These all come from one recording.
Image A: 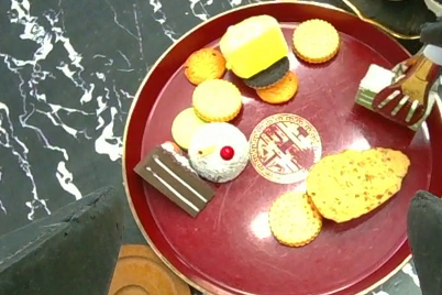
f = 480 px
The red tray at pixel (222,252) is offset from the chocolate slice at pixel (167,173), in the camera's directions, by 4.8 cm to the right, 7.2 cm down and 0.8 cm forward.
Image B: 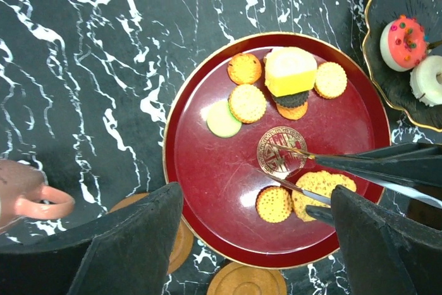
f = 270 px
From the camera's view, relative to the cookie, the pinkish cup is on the left.
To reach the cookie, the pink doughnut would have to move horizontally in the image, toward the left.
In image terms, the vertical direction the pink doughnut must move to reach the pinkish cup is down.
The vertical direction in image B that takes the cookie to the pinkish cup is down.
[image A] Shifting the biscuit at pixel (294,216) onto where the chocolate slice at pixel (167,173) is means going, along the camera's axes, 11.2 cm to the left, 3.9 cm up and 0.3 cm back.
